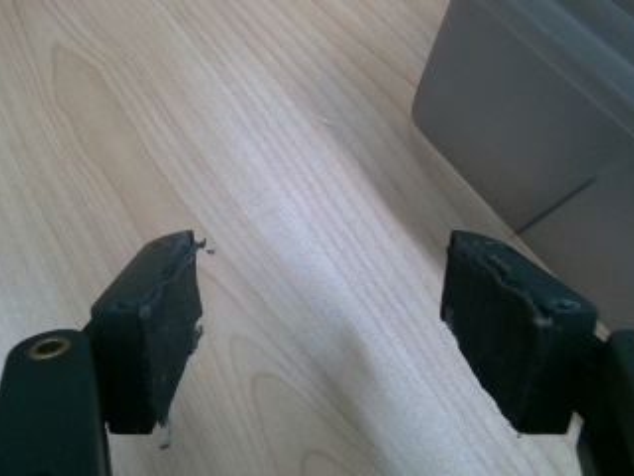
camera-to-pixel (367, 165) distance (centimetres) = 18
pixel (232, 340) observed depth (centimetres) = 15
camera-to-pixel (272, 88) distance (centimetres) = 19
dist pixel (232, 340) to pixel (409, 195) (centimetres) = 9
